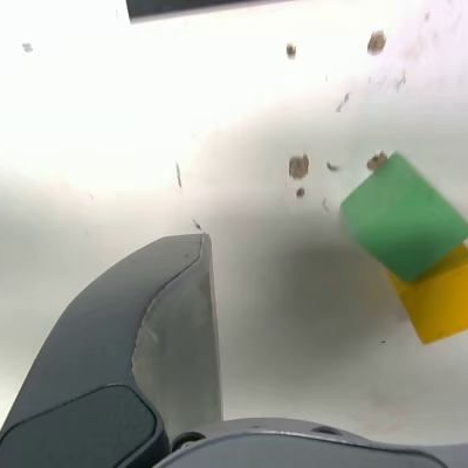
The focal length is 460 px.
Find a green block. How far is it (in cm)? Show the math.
Pixel: (400, 219)
Edge pixels: (364, 182), (441, 259)
Size in the image = √((441 − 364)² + (259 − 182)²) = 109 px
Physical size ≈ 5.4 cm
Distance = focal length × physical size ÷ size in the image = 460 × 5.4 ÷ 109 = 22.8 cm
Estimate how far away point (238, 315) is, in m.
0.295
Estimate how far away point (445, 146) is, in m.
0.229
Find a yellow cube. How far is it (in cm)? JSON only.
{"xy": [447, 301], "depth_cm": 24.3}
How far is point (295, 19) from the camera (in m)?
0.205
